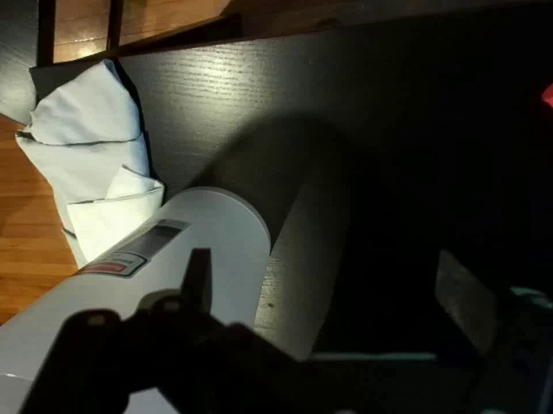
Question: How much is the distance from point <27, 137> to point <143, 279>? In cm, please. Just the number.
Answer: 34.3

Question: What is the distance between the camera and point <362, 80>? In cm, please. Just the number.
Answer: 44.2

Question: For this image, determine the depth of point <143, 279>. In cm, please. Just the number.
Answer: 33.1

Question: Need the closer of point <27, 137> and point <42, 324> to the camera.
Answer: point <42, 324>

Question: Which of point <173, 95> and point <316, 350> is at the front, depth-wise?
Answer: point <173, 95>

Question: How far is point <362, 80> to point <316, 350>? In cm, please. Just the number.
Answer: 40.2

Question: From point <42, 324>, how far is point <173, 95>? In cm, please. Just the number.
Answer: 30.2

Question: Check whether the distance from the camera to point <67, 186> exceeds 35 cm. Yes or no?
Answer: yes

